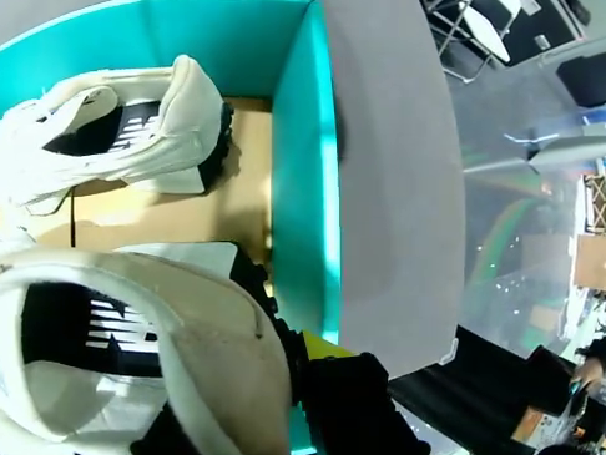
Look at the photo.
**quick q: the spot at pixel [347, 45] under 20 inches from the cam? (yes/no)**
Yes.

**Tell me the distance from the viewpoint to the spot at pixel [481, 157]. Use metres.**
1.462 metres.

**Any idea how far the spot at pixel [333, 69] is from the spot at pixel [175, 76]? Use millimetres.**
227 millimetres.

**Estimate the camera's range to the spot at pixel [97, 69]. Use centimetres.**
14.4 centimetres.

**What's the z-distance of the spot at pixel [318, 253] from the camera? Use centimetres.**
13.4 centimetres.

